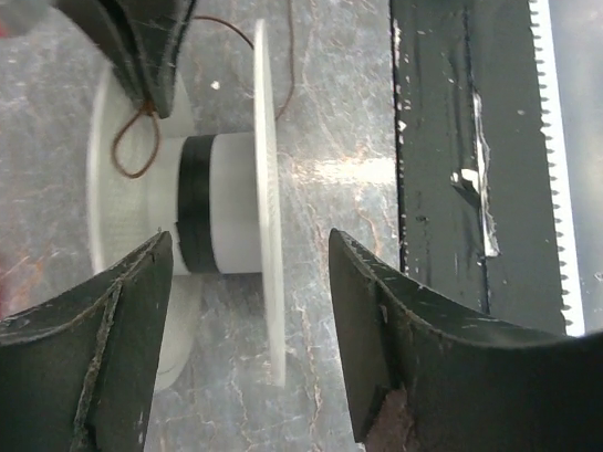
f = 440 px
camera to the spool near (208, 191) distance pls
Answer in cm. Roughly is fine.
22 cm
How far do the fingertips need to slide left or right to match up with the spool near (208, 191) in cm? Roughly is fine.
2 cm left
